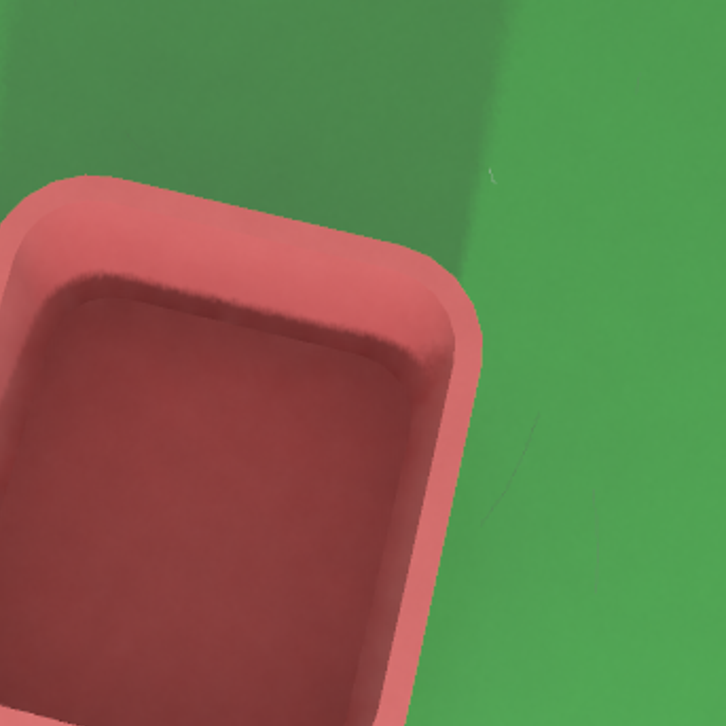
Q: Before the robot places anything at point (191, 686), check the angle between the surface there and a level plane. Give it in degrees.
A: 0
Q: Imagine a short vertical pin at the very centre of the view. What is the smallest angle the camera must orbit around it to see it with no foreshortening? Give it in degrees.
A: 75
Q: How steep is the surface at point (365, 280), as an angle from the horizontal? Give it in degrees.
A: 90
